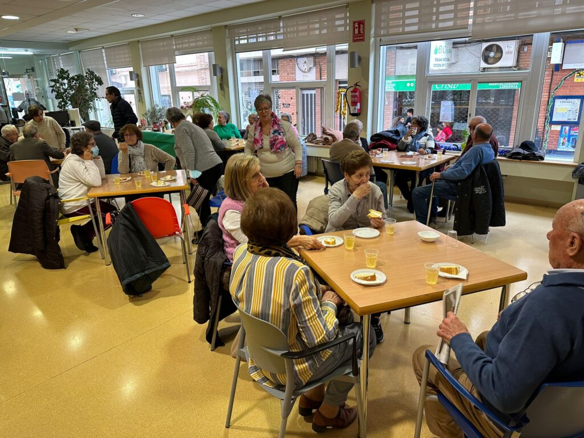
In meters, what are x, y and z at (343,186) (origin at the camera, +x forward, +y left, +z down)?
(2.62, -0.34, -0.22)

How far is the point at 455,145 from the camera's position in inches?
235

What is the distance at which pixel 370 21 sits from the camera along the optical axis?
6.00m

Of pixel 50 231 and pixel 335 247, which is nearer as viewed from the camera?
pixel 335 247

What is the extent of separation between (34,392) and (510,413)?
234 cm

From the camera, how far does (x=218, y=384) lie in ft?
7.13

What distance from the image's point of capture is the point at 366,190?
2.42 metres

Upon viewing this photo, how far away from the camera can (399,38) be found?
237 inches

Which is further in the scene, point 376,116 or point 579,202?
point 376,116

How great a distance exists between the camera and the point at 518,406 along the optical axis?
3.62ft

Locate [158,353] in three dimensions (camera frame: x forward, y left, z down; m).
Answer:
(2.46, 0.85, 0.85)

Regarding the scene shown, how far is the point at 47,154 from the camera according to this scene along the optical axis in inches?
216

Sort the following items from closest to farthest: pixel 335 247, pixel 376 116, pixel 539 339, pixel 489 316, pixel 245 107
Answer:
1. pixel 539 339
2. pixel 335 247
3. pixel 489 316
4. pixel 376 116
5. pixel 245 107

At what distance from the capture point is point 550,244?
1.20 meters

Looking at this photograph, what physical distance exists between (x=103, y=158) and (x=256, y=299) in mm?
4361

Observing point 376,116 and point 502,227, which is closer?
point 502,227

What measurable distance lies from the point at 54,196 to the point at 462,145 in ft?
16.8

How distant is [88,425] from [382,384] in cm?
151

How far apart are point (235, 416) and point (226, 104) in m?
7.53

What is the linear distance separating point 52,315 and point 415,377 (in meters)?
2.62

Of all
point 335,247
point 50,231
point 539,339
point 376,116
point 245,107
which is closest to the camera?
point 539,339

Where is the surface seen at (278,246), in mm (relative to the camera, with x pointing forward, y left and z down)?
(1492, 51, 104)

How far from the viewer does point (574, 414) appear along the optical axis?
1106 mm
